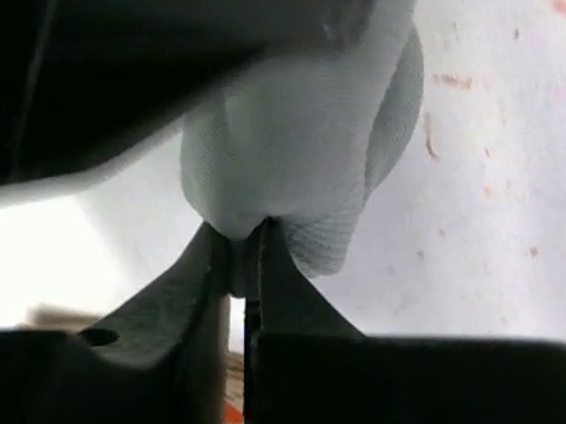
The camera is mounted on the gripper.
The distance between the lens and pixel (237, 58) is 8 cm.
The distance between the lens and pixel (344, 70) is 11 cm.
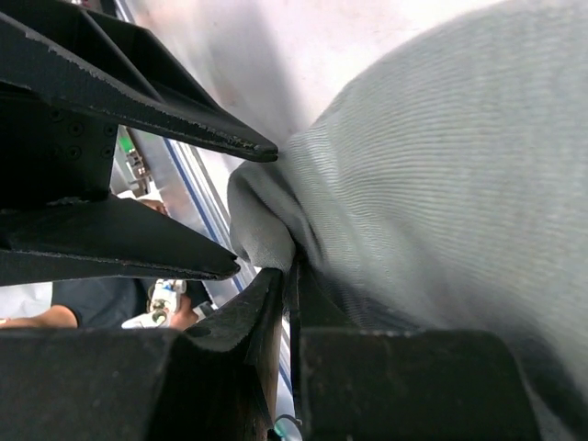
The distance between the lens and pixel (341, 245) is 11 cm.
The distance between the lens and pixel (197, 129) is 11 cm.
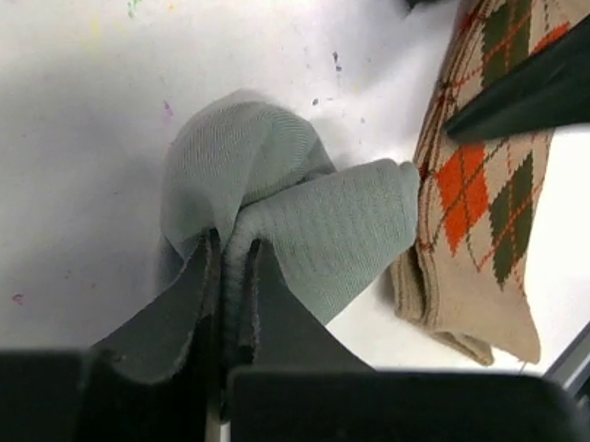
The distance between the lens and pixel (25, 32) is 12 cm.
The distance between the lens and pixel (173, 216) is 15 cm.
